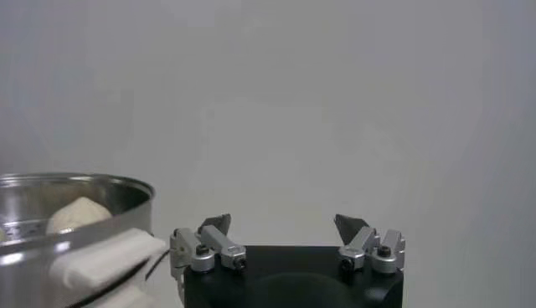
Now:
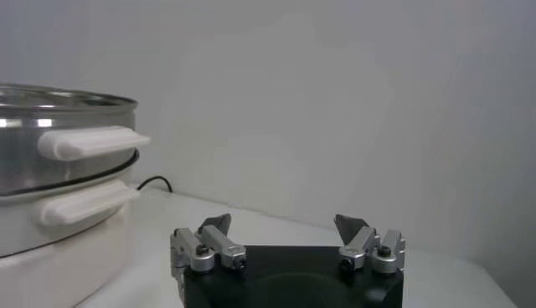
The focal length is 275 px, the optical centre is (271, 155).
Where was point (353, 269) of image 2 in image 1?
on the gripper
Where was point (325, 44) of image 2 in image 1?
[342, 111]
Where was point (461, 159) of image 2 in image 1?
[505, 228]
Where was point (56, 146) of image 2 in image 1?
[66, 275]
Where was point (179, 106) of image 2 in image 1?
[198, 174]
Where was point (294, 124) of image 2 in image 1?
[315, 191]
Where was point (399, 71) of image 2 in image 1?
[423, 136]
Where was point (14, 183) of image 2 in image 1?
out of view
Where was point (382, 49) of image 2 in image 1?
[402, 114]
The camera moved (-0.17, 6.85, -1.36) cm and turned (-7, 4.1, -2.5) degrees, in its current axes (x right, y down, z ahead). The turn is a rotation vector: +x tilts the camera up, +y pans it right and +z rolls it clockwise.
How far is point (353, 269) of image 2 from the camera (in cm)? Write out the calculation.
Same point in image 1: it moves with the camera, so can't triangulate
Estimated depth ≈ 14.7 cm
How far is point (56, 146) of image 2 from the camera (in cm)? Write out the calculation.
Same point in image 1: (66, 275)
Lens distortion: small
Without the rotation = (66, 275) rotated by (7, -4.1, 2.5) degrees = (39, 233)
Disparity in y = 233 - 146 = 87 px
Pixels from centre = 233 - 155 = 78 px
Depth = (focal length · move down - pixels from centre · move ahead) / disparity = (275 · 6.85 - 78 · (-1.36)) / 87 = (1883.75 - (-106.08)) / 87 = 1989.83 / 87 = 22.9 cm
